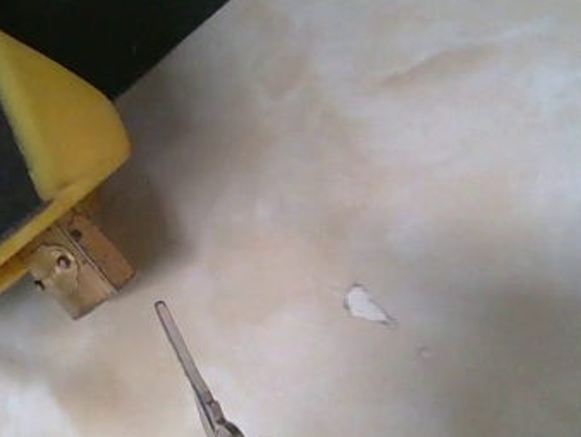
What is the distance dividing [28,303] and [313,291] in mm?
97

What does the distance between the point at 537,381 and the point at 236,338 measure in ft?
0.201

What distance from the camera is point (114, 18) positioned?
0.497 ft

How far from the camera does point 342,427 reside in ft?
0.408

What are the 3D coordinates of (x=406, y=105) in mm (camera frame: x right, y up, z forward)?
(22, 22, 133)

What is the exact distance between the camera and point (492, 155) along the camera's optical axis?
0.121 metres

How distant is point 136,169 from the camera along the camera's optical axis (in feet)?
0.575

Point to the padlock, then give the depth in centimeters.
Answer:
(79, 265), 13.9 centimeters

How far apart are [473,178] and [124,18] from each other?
0.282 ft

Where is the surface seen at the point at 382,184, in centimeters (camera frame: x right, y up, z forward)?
(1.7, 0.6, 13.2)

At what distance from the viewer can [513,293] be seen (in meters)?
0.113

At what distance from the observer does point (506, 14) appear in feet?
0.411

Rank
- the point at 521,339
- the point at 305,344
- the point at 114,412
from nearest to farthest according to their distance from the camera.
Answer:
the point at 521,339, the point at 305,344, the point at 114,412

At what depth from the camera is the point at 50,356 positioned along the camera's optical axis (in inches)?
7.01

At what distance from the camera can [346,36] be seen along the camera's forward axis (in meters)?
0.145

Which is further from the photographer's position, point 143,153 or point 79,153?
point 143,153

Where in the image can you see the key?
(191, 369)

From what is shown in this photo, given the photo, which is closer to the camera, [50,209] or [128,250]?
[50,209]

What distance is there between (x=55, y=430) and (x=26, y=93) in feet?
0.309
